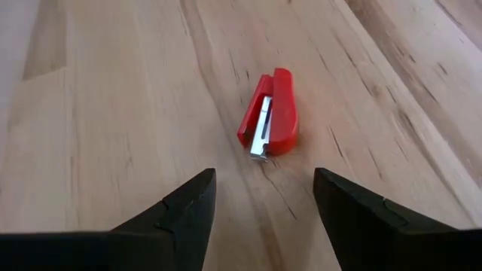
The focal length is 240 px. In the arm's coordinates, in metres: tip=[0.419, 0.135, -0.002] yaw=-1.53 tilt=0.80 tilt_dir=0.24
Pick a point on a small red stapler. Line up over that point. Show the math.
Small red stapler: at (272, 113)
Going straight down, the gripper lands at: (270, 180)
Gap right in the image ≈ 0.004 m
Gap up in the image ≈ 0.027 m
Image right, in the arm's axes = (cos(yaw), sin(yaw)) = (cos(-1.53), sin(-1.53)) = (0.041, -0.999)
Image up, in the arm's axes = (-sin(yaw), cos(yaw)) = (0.999, 0.041)
Move = gap right × image right + gap up × image up = 0.004 × (0.041, -0.999) + 0.027 × (0.999, 0.041) = (0.027, -0.003) m
Goal = tip + move = (0.419, 0.135) + (0.027, -0.003) = (0.446, 0.132) m
Distance to move = √(0.027² + (-0.003)²) = 0.027 m
Already lined up (within 0.02 m)? 0.027 ≥ 0.02, so no
